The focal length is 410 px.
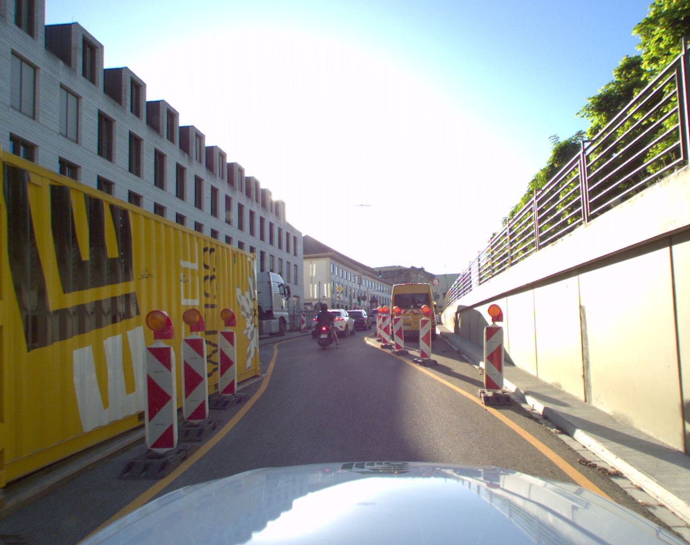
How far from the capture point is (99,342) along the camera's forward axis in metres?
4.34

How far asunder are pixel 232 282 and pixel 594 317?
600cm

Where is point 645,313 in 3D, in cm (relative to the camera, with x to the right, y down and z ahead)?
(312, 43, 406)

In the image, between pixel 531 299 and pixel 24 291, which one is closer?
pixel 24 291

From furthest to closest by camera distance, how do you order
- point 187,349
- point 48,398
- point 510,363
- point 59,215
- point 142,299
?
point 510,363, point 187,349, point 142,299, point 59,215, point 48,398

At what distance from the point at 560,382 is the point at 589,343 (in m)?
1.29

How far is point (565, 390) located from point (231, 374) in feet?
17.5

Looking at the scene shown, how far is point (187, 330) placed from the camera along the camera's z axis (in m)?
5.90

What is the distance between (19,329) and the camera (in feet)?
11.1

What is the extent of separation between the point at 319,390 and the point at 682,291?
5.60m

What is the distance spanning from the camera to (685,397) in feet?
11.3

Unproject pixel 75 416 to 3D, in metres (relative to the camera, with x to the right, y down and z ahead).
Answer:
(-2.50, 1.34, 3.92)

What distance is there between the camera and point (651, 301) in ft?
13.0

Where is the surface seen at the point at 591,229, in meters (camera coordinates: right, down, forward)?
(3.10, -0.52, 5.04)

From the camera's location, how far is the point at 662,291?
3.79 meters

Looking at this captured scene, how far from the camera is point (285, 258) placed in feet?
168

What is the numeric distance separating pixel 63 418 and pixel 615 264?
5937mm

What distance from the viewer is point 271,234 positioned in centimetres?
4860

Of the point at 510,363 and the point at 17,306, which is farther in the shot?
the point at 510,363

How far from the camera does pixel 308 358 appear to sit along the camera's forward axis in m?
12.2

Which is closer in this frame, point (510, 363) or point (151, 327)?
point (151, 327)

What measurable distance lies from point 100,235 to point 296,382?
15.9ft

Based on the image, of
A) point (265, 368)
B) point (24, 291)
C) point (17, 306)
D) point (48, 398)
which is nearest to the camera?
point (17, 306)
